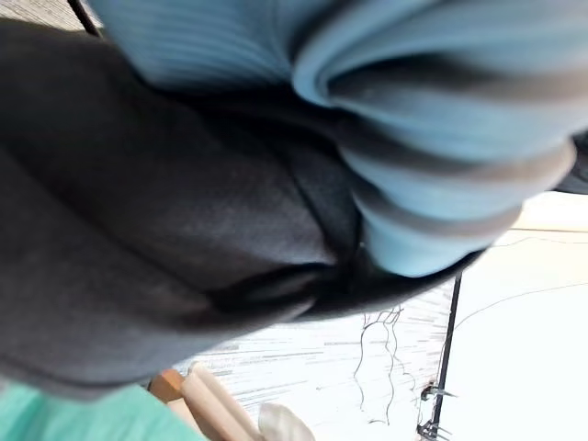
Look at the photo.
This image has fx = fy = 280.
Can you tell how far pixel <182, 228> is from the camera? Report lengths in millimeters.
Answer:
Maybe 75 millimeters.
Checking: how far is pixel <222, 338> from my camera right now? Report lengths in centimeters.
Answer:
I'd say 8.3 centimeters.
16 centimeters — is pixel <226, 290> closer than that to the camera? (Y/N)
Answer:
Y
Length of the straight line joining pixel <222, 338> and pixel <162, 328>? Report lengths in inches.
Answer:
Somewhere around 0.7 inches.
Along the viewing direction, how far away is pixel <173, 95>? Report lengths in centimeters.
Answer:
It's 8.3 centimeters away.
